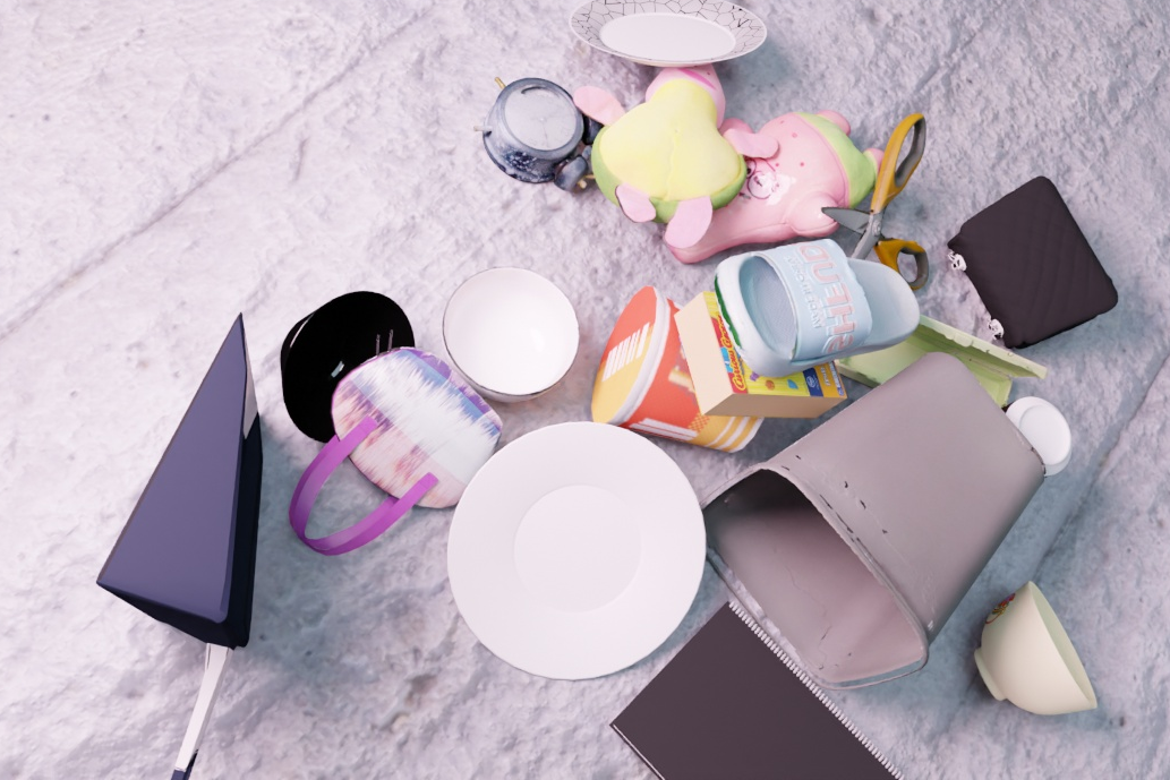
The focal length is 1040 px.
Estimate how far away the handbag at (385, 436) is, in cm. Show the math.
Edge pixels: (451, 367), (315, 551)
Real size ≈ 17.9 cm
Size in pixels = sqrt((451 - 315)^2 + (551 - 367)^2) = 229 px
Distance from the camera = focal length * real size / size in pixels = 1040 * 17.9 / 229 = 81.3 cm
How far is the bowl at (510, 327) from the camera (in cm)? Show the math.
Edge pixels: (442, 335), (579, 335)
Real size ≈ 11.6 cm
Size in pixels = 579 - 442 = 137 px
Distance from the camera = focal length * real size / size in pixels = 1040 * 11.6 / 137 = 88.1 cm
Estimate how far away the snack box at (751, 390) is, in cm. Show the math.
Edge pixels: (674, 314), (832, 408)
Real size ≈ 14.9 cm
Size in pixels = sqrt((832 - 674)^2 + (408 - 314)^2) = 184 px
Distance from the camera = focal length * real size / size in pixels = 1040 * 14.9 / 184 = 84.2 cm
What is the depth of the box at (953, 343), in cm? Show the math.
Edge pixels: (836, 363), (1046, 372)
Real size ≈ 20.4 cm
Size in pixels = sqrt((1046 - 836)^2 + (372 - 363)^2) = 210 px
Distance from the camera = focal length * real size / size in pixels = 1040 * 20.4 / 210 = 101.0 cm
